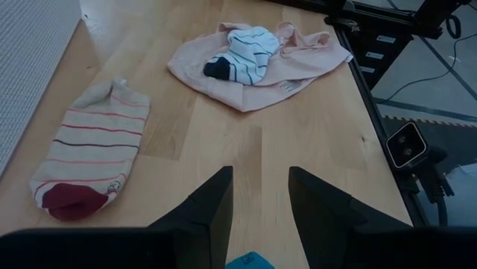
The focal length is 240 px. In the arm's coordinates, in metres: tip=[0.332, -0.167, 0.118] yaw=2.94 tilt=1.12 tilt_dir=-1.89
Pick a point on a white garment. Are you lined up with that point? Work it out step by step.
White garment: at (254, 43)
Spot straight below the gripper: (220, 259)
Gap right in the picture ≈ 0.028 m
Gap up in the picture ≈ 0.294 m
Picture right, in the arm's axes = (cos(yaw), sin(yaw)) = (cos(2.94), sin(2.94)) = (-0.980, 0.200)
Picture up, in the arm's axes = (-sin(yaw), cos(yaw)) = (-0.200, -0.980)
Move = gap right × picture right + gap up × picture up = 0.028 × (-0.980, 0.200) + 0.294 × (-0.200, -0.980) = (-0.086, -0.283) m
Target = tip + move = (0.332, -0.167) + (-0.086, -0.283) = (0.246, -0.450) m
Distance to move = √((-0.086)² + (-0.283)²) = 0.296 m
Lined up (within 0.02 m)? 0.296 ≥ 0.02, so no
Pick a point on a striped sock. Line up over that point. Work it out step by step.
Striped sock: at (77, 183)
Spot straight below the gripper: (220, 259)
Gap right in the picture ≈ -0.127 m
Gap up in the picture ≈ 0.049 m
Picture right, in the arm's axes = (cos(yaw), sin(yaw)) = (cos(2.94), sin(2.94)) = (-0.980, 0.200)
Picture up, in the arm's axes = (-sin(yaw), cos(yaw)) = (-0.200, -0.980)
Move = gap right × picture right + gap up × picture up = -0.127 × (-0.980, 0.200) + 0.049 × (-0.200, -0.980) = (0.115, -0.073) m
Target = tip + move = (0.332, -0.167) + (0.115, -0.073) = (0.447, -0.240) m
Distance to move = √(0.115² + (-0.073)²) = 0.136 m
Lined up to begin with (within 0.02 m)? 0.136 ≥ 0.02, so no
